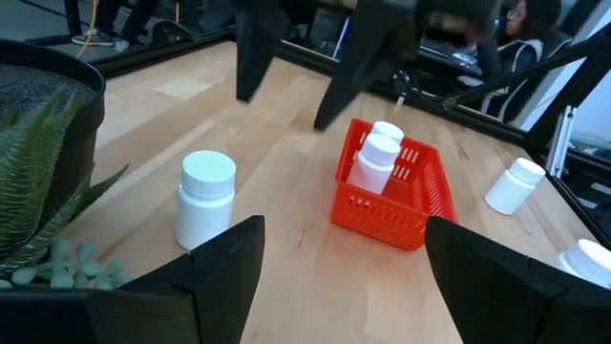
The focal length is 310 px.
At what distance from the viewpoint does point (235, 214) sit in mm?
287

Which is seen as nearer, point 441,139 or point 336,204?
point 336,204

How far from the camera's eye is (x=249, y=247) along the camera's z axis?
0.088 m

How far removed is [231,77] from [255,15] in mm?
370

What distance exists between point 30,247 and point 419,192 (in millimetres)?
346

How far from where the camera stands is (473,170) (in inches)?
20.57

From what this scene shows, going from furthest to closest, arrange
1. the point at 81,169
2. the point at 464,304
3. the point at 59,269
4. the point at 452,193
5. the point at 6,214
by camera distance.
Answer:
the point at 452,193, the point at 81,169, the point at 59,269, the point at 6,214, the point at 464,304

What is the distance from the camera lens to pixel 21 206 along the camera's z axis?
0.117 m

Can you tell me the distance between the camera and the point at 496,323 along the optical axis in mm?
69

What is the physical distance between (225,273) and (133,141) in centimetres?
31.0

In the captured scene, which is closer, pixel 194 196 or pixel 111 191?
pixel 194 196

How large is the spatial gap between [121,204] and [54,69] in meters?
0.112

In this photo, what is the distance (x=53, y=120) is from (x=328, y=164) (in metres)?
0.305

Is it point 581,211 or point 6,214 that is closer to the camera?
point 6,214

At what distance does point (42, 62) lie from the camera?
223mm

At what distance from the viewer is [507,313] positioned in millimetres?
65

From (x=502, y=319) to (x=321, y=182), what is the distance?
0.994ft

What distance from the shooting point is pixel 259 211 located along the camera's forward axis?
0.299 meters

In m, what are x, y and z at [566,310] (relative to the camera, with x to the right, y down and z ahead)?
(0.043, 0.023, 0.051)

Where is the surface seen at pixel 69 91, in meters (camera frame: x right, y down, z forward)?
(-0.166, -0.058, 0.212)

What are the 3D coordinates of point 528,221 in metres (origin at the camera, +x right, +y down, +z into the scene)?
(0.314, 0.066, 0.436)

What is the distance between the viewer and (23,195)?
0.117 metres

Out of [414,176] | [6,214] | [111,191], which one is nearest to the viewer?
[6,214]
